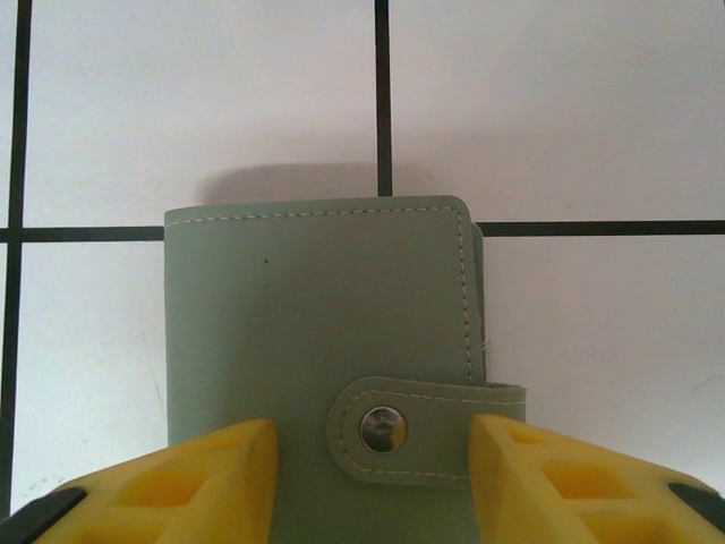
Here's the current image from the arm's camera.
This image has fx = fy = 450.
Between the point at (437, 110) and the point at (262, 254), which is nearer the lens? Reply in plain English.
In the comparison between the point at (262, 254) and the point at (437, 110), the closer to the camera is the point at (262, 254).
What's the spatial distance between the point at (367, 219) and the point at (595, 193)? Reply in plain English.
The 3D distance between the point at (367, 219) and the point at (595, 193) comes to 2.7 inches.
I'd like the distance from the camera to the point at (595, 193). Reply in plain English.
The depth of the point at (595, 193) is 4.8 inches.
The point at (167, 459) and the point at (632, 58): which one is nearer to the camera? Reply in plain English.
In the depth comparison of the point at (167, 459) and the point at (632, 58), the closer one is the point at (167, 459).
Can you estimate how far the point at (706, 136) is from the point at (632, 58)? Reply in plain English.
In the real scene, the point at (632, 58) and the point at (706, 136) are separated by 1.2 inches, point to point.
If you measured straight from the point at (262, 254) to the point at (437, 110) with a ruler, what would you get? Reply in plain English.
A string stretched from the point at (262, 254) to the point at (437, 110) would measure 2.5 inches.
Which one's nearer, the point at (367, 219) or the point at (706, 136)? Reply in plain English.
From the camera's viewpoint, the closer of the point at (367, 219) and the point at (706, 136) is the point at (367, 219).
